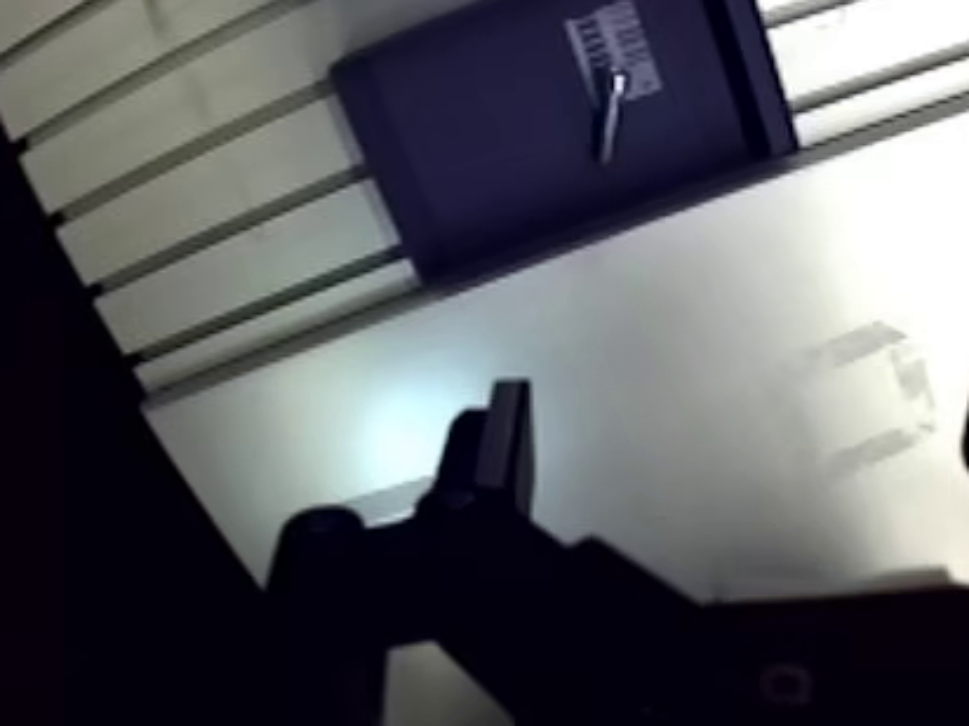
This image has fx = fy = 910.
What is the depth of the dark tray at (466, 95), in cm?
45.9
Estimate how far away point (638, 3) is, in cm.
44.0
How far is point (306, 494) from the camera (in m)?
0.539
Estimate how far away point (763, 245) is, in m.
0.492
